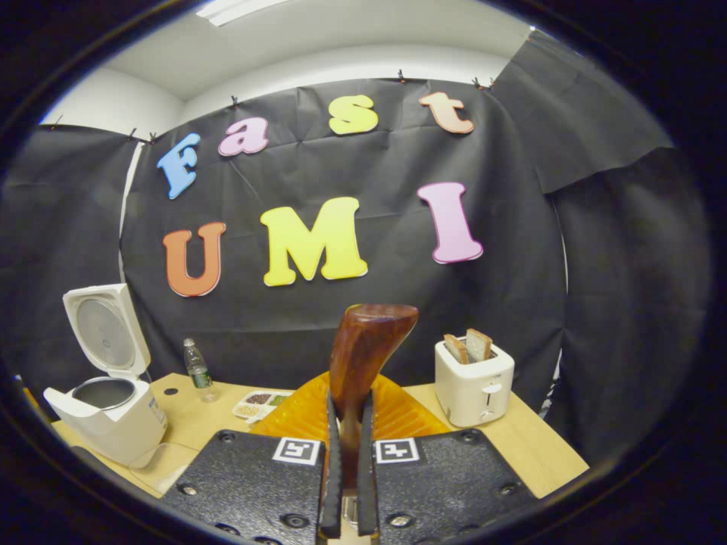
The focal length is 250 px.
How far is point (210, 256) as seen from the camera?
2.505 feet

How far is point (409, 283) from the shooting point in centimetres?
77.2

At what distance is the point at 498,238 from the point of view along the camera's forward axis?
757mm

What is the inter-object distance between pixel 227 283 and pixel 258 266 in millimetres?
140

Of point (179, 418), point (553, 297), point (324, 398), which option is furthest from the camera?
point (553, 297)

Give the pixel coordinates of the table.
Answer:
(525, 446)

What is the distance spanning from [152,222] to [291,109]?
2.765 ft

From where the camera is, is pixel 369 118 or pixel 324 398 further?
pixel 369 118

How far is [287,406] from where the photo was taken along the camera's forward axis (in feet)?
0.304

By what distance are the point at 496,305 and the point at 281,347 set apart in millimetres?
762

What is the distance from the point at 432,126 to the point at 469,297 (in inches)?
30.56

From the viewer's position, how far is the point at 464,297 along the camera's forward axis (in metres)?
0.760

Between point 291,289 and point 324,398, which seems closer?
point 324,398

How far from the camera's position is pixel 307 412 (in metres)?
0.089

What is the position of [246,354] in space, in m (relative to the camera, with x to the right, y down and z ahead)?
(-0.414, 0.334, 0.750)

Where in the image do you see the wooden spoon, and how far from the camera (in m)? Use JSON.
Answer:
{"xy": [365, 355], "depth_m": 0.090}

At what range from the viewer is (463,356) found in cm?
46.9

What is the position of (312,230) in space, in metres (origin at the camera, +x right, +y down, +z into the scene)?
(-0.172, -0.162, 0.799)

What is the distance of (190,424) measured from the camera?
0.376m
